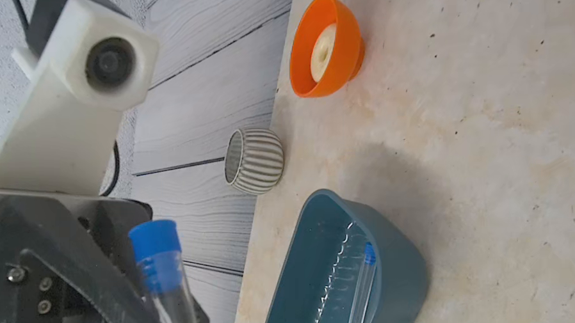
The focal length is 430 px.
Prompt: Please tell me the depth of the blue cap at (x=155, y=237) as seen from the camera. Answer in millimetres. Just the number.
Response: 138

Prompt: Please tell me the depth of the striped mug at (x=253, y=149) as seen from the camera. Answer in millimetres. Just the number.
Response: 632

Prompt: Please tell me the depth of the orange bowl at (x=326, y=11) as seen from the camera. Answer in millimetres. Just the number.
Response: 495

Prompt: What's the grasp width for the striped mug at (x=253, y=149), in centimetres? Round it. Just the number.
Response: 9

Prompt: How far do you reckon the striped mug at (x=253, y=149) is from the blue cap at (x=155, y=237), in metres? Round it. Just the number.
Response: 0.50

